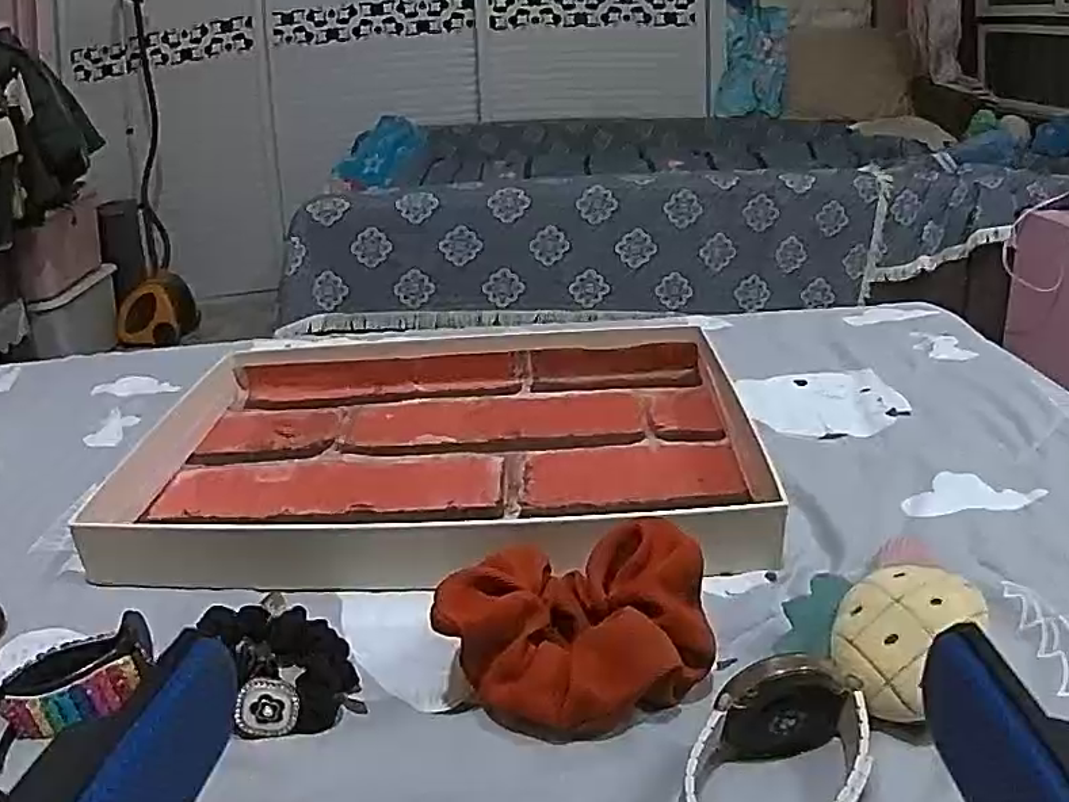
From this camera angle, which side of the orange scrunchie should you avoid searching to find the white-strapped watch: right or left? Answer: Left.
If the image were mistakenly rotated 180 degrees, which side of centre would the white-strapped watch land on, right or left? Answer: Left.
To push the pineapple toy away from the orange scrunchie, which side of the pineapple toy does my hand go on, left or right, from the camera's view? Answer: Left.
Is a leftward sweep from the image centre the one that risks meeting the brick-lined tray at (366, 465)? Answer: Yes.
